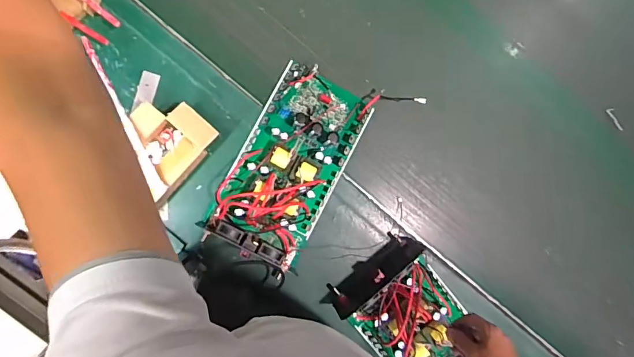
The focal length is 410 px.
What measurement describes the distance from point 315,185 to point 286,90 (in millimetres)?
178

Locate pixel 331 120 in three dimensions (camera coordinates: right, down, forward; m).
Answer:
(0.027, -0.108, 0.759)

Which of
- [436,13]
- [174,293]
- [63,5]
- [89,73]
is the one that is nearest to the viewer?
[174,293]

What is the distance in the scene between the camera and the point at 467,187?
875 mm

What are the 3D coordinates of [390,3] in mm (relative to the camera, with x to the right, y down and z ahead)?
(139, -331, 768)

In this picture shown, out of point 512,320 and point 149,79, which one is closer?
point 149,79

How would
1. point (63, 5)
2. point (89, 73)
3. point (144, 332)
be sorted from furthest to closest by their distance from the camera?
point (63, 5) → point (89, 73) → point (144, 332)

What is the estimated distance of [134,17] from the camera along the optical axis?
723 millimetres

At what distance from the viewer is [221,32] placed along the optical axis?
29.56 inches

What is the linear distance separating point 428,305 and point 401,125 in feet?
1.11

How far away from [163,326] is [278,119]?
1.812 ft

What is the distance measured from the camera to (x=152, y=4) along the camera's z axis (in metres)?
0.73

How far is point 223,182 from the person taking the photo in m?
0.71

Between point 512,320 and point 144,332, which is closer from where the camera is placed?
point 144,332

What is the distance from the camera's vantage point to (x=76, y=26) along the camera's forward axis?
2.188ft

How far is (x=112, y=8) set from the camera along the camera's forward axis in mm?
717

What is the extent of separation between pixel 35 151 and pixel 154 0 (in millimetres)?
580

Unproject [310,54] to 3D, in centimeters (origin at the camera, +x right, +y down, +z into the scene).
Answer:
(-1.1, -23.5, 76.9)

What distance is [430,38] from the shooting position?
2.607 feet

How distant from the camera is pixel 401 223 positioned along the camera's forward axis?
781 mm

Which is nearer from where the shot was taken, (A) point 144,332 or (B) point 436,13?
(A) point 144,332

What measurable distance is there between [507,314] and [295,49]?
0.66 metres

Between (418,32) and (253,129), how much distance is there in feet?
1.21
